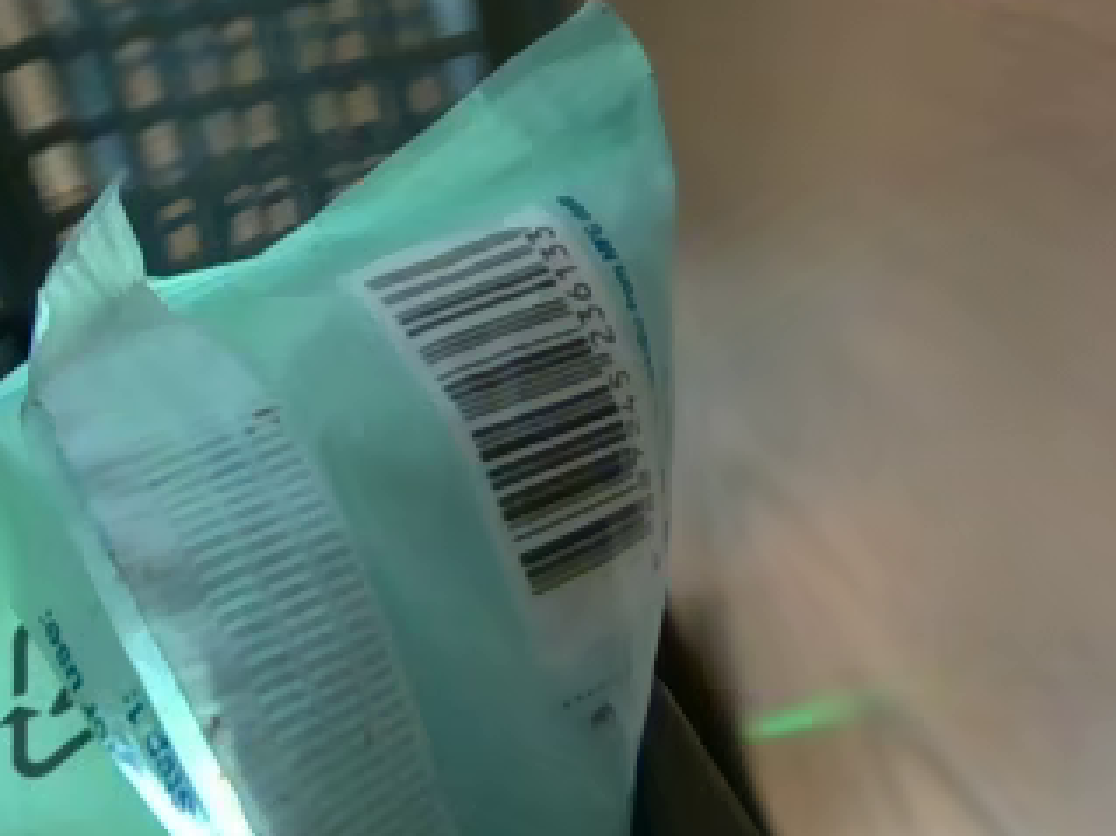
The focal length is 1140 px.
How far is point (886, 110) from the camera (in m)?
0.22
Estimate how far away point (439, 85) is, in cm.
49.9
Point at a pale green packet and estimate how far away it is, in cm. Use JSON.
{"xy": [355, 421], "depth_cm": 6.9}
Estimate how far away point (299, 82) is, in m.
0.48
